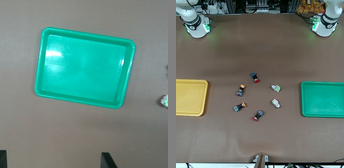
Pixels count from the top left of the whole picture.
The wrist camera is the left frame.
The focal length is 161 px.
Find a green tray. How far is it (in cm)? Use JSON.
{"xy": [85, 64], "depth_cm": 60.2}
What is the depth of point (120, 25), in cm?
57.2
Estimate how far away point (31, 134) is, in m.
0.668
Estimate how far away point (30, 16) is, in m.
0.582
